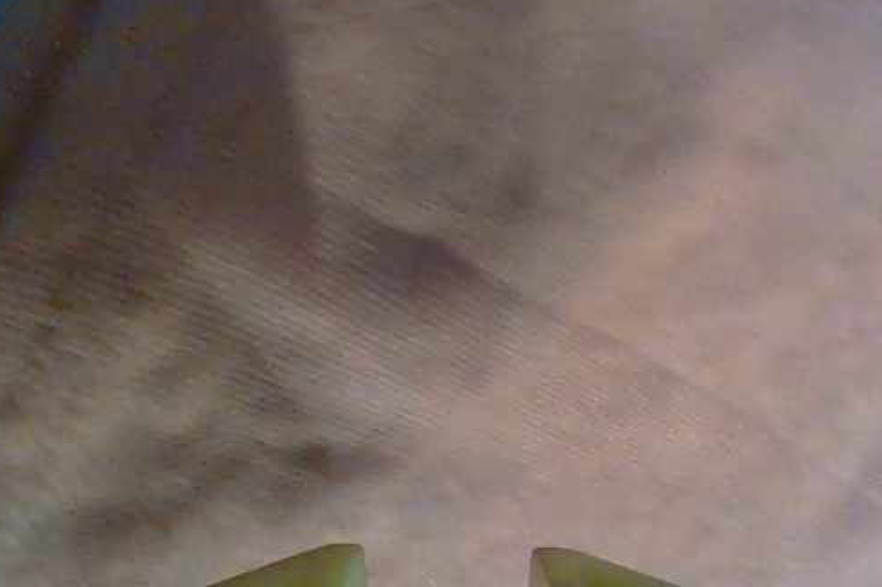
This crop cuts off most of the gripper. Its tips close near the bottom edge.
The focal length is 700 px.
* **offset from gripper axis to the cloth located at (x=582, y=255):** 1.9 cm to the right, 3.6 cm up
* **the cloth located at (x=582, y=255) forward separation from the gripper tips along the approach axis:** 2.8 cm
